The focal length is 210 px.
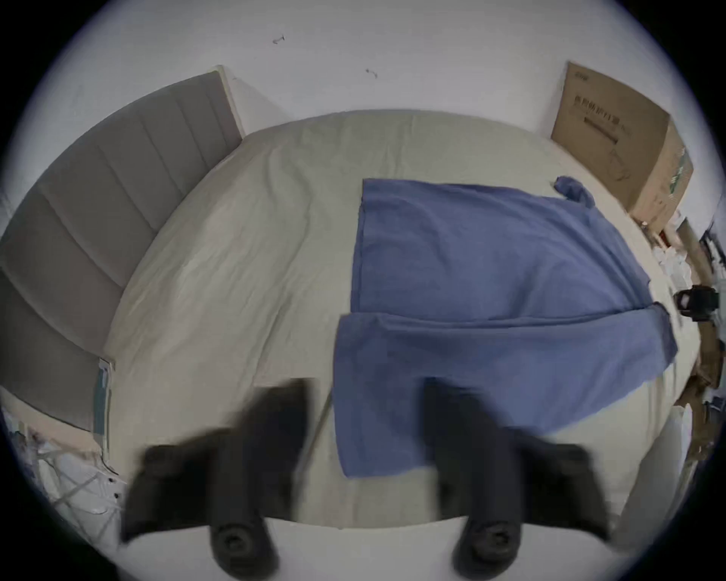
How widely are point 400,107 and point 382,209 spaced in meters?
0.748

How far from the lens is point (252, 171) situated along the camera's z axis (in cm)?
42.4

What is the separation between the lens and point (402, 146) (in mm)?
415

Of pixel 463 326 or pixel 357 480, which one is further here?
pixel 463 326

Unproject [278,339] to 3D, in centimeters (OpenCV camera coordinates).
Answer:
(-8.6, 4.8, 20.2)

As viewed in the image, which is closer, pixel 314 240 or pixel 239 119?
pixel 314 240

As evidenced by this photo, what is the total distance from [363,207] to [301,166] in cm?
21.8

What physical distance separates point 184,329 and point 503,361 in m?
0.371

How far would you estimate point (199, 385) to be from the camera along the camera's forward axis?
0.579 feet

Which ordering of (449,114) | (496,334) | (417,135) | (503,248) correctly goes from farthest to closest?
(449,114) → (417,135) → (503,248) → (496,334)

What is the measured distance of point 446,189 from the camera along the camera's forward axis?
31.4cm

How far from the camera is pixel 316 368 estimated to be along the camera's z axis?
0.186 metres

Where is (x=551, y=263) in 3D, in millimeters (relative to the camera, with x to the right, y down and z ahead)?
(266, -40, 227)

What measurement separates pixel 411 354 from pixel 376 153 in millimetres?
412

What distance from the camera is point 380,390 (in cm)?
17.1

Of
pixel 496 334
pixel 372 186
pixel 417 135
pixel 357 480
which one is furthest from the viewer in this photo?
pixel 417 135

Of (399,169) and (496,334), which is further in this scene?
(399,169)

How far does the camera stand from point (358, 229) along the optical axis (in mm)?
275

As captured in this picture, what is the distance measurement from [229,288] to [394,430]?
0.808ft

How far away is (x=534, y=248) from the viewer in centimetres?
24.1

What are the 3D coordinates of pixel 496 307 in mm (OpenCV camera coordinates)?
(143, 18, 203)

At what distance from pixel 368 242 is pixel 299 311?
0.384 feet

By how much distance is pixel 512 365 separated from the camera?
17.0 centimetres
